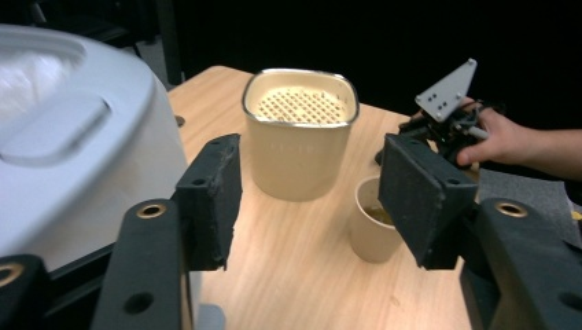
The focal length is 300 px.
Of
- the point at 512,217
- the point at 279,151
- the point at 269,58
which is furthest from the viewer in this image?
the point at 269,58

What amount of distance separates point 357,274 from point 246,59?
1347mm

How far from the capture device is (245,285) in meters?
0.321

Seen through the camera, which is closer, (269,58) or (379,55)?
(379,55)

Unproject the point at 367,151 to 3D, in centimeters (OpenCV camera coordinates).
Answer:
(12.9, -2.3, 50.8)

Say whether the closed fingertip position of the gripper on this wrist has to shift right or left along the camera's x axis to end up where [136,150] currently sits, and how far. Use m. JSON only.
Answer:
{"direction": "left", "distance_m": 0.070}

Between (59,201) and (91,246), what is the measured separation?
16 millimetres

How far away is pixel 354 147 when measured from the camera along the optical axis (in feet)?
1.689

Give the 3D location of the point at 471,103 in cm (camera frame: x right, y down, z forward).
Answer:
(24.0, -8.2, 39.4)

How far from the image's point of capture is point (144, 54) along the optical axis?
228.1cm

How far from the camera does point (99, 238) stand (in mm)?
89

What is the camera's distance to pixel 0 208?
0.079m

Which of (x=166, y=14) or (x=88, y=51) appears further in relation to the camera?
(x=166, y=14)

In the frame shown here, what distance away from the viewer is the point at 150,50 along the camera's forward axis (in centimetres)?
234.1

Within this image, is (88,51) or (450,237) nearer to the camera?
(450,237)

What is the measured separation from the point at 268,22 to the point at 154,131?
131.4 cm

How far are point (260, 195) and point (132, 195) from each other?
307mm

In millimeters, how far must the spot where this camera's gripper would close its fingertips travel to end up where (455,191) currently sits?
48

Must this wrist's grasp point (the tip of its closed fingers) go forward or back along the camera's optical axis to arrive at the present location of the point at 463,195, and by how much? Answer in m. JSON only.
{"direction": "back", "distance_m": 0.036}

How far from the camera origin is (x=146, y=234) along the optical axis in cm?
6.4

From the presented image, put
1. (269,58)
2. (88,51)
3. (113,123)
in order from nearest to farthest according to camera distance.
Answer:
(113,123)
(88,51)
(269,58)

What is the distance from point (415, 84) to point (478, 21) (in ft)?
0.859

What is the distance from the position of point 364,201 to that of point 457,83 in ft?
0.628

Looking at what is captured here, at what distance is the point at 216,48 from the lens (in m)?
1.572

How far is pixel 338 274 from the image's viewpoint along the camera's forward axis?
0.337 m

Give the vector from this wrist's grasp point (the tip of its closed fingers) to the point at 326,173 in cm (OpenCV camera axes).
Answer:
(3.6, 0.9, 28.1)

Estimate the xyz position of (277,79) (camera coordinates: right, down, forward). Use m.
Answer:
(-0.019, -0.123, 0.427)
